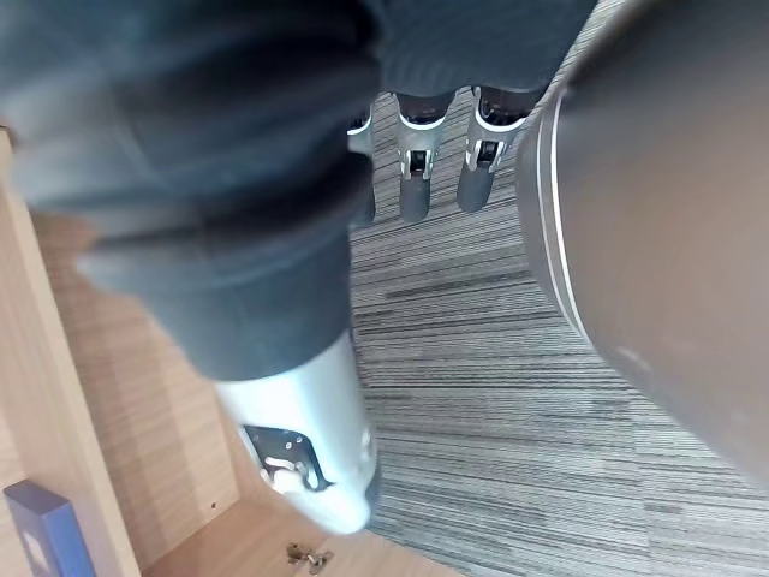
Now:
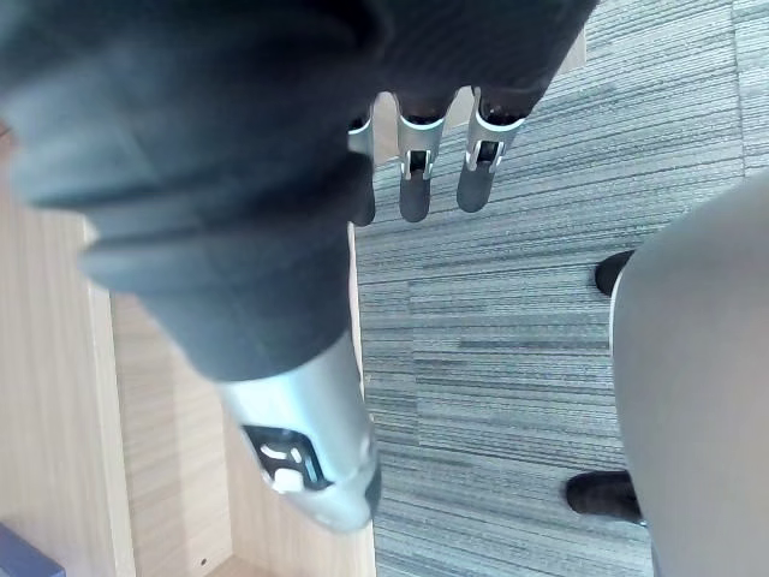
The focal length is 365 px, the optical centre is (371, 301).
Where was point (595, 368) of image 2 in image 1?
[492, 298]
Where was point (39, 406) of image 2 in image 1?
[28, 384]
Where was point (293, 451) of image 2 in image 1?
on the gripper
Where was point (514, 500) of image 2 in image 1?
[447, 421]
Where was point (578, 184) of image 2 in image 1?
[456, 134]
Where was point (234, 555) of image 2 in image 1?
[242, 499]
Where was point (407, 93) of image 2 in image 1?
on the gripper
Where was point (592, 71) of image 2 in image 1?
hidden
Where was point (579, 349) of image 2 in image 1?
[477, 283]
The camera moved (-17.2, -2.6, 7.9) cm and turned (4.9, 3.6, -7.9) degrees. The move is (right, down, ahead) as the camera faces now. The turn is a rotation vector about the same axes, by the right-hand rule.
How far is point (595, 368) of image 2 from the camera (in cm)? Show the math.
In image 1: (492, 298)
Lens distortion: small
Without the rotation = (492, 298) rotated by (-4.9, -3.6, 7.9) degrees = (465, 344)
Shift in x = 465 − 595 = -130 px
Pixels from centre = 465 − 371 = 94 px
Depth = (focal length × move right − pixels from centre × move ahead) ÷ shift = (365 × (-17.2) − 94 × 7.9) ÷ (-130) = (-6278 − 742.6) ÷ (-130) = -7020.6 ÷ (-130) = 54.0 cm
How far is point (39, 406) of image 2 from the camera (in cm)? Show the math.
In image 1: (28, 384)
Lens distortion: small
Without the rotation = (28, 384) rotated by (-4.9, -3.6, 7.9) degrees = (-36, 370)
Shift in x = -36 − 39 = -75 px
Pixels from centre = -36 − 371 = -407 px
Depth = (focal length × move right − pixels from centre × move ahead) ÷ shift = (365 × (-17.2) − (-407) × 7.9) ÷ (-75) = (-6278 − (-3215.3)) ÷ (-75) = -3062.7 ÷ (-75) = 40.8 cm
